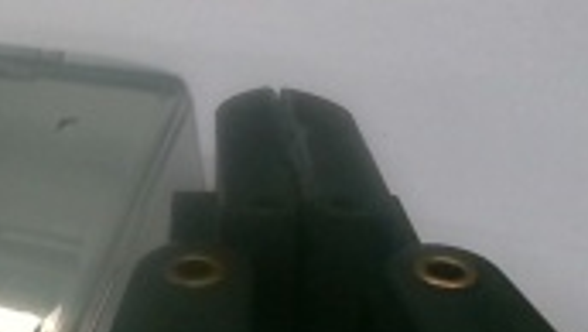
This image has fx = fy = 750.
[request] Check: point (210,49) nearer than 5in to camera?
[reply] nope
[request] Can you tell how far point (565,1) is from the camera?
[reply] ~8.4in
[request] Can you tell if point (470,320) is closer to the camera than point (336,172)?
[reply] yep
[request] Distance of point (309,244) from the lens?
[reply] ~3.2in
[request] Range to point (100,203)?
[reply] ~6.7in
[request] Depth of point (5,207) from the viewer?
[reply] ~6.7in
